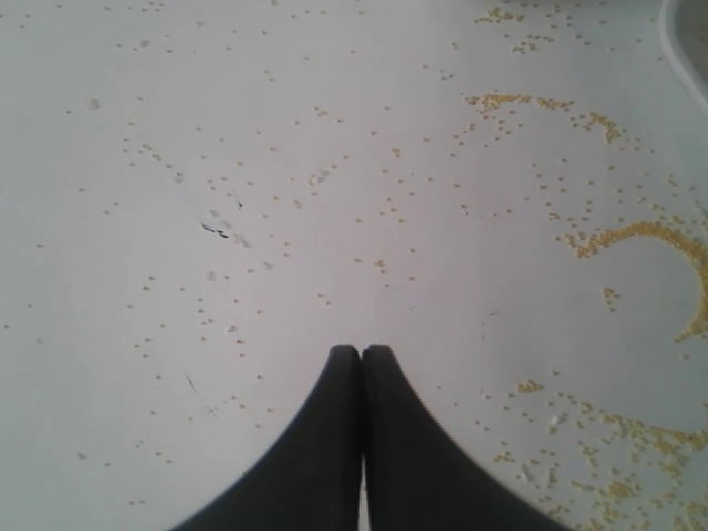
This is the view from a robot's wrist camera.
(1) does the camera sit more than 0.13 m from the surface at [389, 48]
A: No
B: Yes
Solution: B
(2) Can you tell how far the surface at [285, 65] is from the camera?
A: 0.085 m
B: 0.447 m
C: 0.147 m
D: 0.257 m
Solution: D
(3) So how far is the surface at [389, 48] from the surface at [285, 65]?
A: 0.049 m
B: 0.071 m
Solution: A
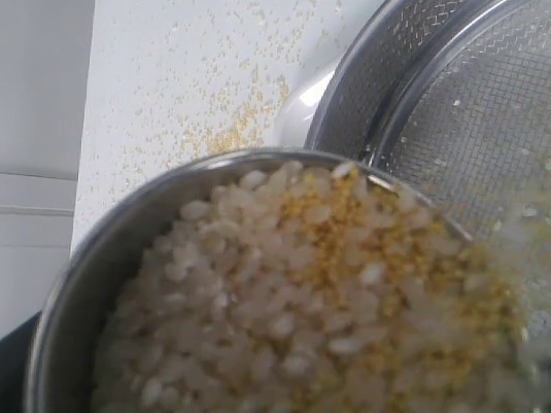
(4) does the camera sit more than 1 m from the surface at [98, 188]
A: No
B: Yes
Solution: A
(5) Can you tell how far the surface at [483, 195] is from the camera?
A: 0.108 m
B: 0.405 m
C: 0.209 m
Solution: C
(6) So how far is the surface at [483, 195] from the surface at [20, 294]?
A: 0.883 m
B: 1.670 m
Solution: A
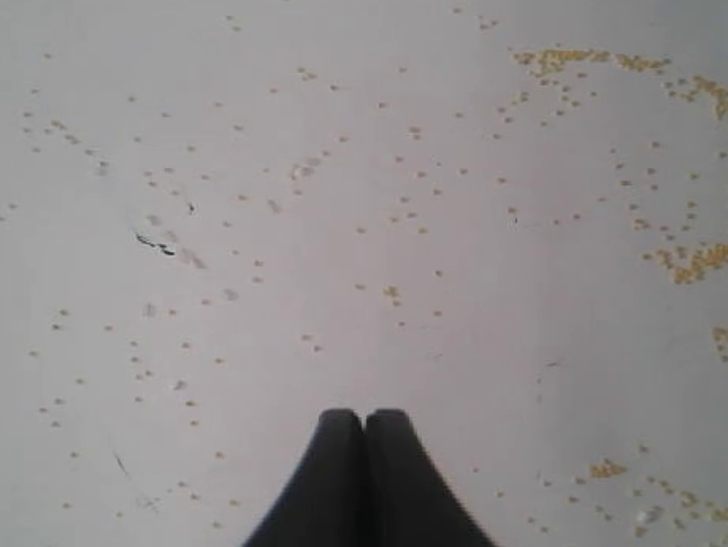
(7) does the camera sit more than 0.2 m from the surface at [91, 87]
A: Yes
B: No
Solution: A
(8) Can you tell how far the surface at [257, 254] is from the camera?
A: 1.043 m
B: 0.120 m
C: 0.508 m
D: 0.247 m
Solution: D
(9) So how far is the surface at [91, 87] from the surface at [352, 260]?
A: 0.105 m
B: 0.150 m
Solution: A
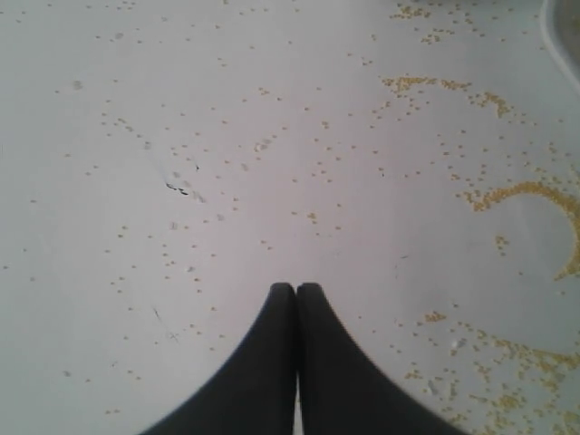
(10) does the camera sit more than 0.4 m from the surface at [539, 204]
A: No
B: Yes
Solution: A
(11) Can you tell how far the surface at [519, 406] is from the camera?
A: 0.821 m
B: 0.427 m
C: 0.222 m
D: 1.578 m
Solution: C
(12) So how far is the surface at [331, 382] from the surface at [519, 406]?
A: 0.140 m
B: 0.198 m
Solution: B
